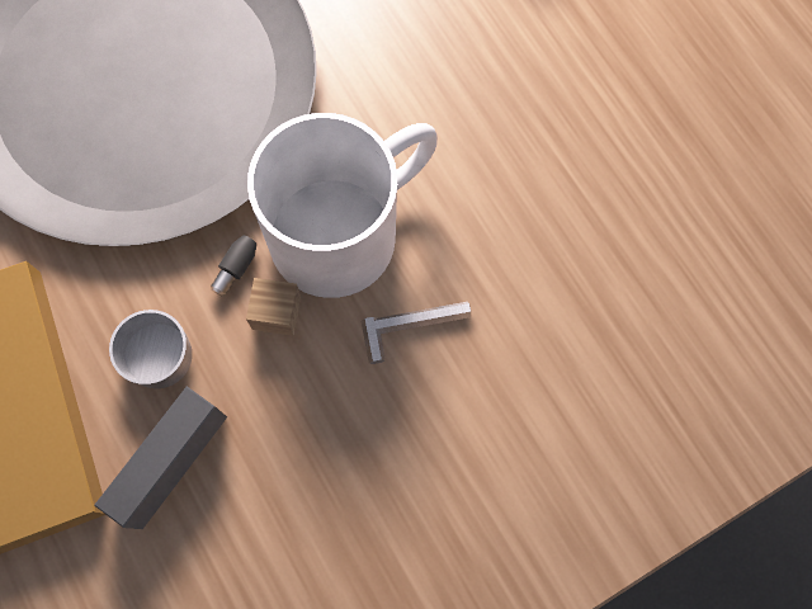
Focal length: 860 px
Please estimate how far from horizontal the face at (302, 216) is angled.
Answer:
0 degrees
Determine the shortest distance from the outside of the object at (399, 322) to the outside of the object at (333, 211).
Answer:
1.8 cm
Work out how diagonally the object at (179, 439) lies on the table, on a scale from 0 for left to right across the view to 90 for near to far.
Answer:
55 degrees
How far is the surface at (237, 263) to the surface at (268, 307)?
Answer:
3.7 cm
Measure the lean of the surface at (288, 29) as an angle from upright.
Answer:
66 degrees
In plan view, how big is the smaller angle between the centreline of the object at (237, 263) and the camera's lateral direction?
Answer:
62 degrees
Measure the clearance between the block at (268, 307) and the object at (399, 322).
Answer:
3.8 cm
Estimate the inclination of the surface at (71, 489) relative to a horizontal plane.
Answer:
0 degrees
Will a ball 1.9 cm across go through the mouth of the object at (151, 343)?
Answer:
yes
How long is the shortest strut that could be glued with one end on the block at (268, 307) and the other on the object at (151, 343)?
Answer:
3.4 cm
